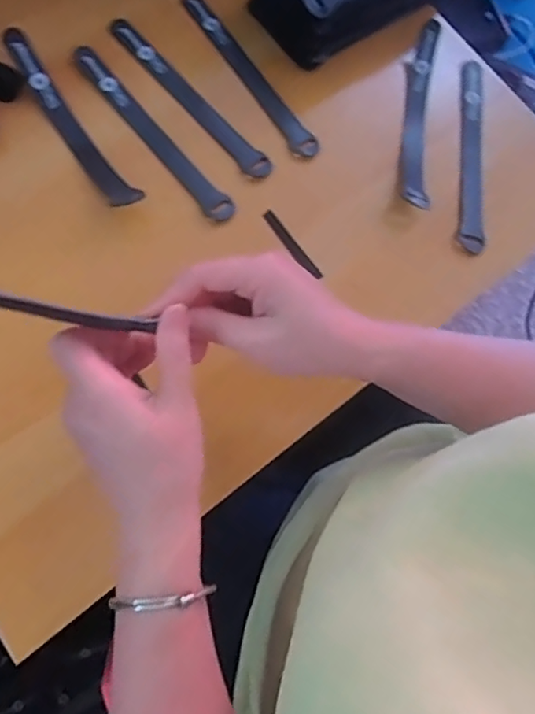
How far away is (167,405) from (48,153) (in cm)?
27.5

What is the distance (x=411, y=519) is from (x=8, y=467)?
0.281 metres

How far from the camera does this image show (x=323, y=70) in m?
0.473

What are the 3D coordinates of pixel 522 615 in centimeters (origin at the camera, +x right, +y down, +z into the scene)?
(9.4, 9.3, 22.5)

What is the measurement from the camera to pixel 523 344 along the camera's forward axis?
1.225 ft

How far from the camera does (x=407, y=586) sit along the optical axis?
23.5cm

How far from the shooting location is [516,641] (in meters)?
0.221

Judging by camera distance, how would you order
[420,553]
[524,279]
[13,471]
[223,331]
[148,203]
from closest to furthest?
[420,553]
[223,331]
[13,471]
[148,203]
[524,279]

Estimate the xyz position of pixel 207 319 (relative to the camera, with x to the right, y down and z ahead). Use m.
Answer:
(-0.034, -0.024, 0.306)

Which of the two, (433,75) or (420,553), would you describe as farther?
(433,75)

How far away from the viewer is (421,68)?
495 millimetres

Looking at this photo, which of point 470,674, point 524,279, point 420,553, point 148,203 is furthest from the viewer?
point 524,279

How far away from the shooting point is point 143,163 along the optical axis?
445mm

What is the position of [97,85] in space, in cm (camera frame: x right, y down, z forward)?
(-14.8, -23.8, 44.6)

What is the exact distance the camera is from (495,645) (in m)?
0.221

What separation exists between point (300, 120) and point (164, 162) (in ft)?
0.419

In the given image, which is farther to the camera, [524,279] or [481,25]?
[524,279]

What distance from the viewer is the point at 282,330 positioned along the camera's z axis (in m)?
0.305

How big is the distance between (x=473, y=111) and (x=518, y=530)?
1.371ft

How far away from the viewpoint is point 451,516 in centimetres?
24.8

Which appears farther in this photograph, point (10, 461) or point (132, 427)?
point (10, 461)

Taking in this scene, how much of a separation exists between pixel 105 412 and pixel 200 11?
1.315 feet

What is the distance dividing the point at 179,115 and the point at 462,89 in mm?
276
